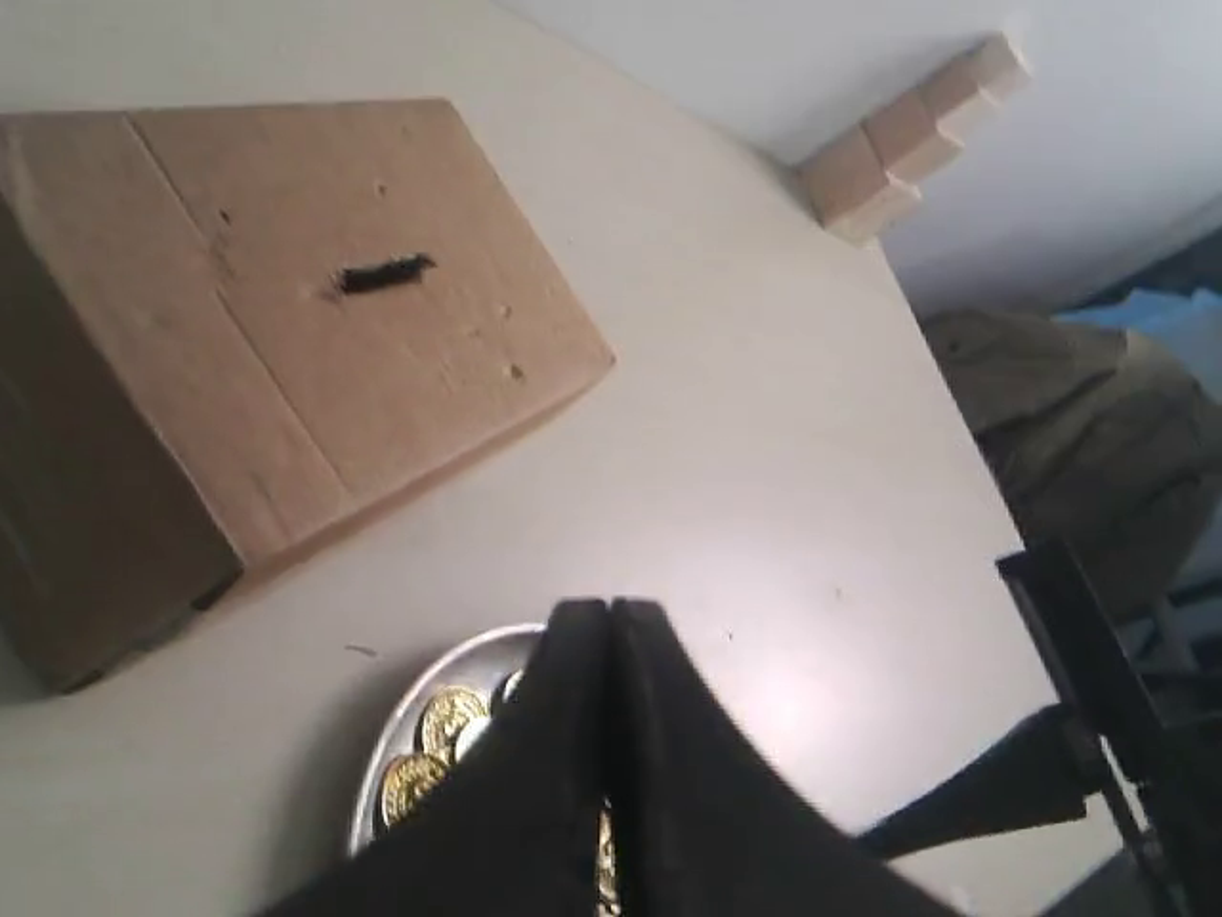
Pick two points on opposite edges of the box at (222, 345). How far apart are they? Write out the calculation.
True size ≈ 13.3 cm
Edges: (90, 115), (333, 537)
Size in pixels = sqrt((333 - 90)^2 + (537 - 115)^2) = 487 px
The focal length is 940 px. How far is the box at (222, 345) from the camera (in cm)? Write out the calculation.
Distance from the camera = focal length * true size / size in pixels = 940 * 13.3 / 487 = 25.7 cm
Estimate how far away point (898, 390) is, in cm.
89.4
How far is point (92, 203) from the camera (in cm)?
24.5
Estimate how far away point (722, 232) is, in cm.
78.9
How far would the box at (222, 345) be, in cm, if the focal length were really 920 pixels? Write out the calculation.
Distance from the camera = focal length * true size / size in pixels = 920 * 13.3 / 487 = 25.1 cm
